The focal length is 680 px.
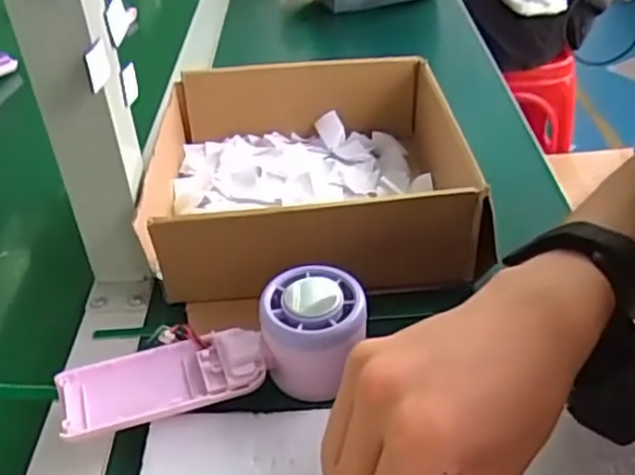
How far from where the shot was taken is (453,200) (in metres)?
0.400

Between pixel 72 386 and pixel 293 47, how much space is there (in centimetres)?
61.0

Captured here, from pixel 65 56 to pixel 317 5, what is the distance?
1.857 feet

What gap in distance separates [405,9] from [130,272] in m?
0.558

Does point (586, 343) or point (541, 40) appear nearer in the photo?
point (586, 343)

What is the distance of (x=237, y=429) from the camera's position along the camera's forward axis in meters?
0.348

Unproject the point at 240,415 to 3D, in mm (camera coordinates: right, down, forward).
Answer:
(-41, 94, 354)

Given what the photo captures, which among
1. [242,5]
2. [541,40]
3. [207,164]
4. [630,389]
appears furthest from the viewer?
[541,40]

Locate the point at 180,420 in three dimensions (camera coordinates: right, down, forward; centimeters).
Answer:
(-7.1, 9.6, 35.0)

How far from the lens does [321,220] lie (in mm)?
396

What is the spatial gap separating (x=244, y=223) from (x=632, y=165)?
0.223 metres

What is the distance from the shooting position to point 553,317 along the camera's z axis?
26.9 cm

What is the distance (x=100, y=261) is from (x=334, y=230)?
0.541 ft

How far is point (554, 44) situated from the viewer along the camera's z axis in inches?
54.09

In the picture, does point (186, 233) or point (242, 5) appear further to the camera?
point (242, 5)

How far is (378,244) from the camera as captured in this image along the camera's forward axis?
16.22 inches

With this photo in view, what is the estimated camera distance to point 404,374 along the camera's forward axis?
9.60 inches

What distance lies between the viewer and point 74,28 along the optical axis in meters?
0.356

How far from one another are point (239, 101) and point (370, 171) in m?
0.126

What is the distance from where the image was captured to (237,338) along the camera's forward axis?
36.8cm

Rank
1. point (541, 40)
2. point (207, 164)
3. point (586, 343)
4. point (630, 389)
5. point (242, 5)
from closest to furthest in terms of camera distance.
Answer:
point (586, 343) < point (630, 389) < point (207, 164) < point (242, 5) < point (541, 40)

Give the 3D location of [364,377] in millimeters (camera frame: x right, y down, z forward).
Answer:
(17, 52, 249)

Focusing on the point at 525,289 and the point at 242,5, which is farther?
the point at 242,5
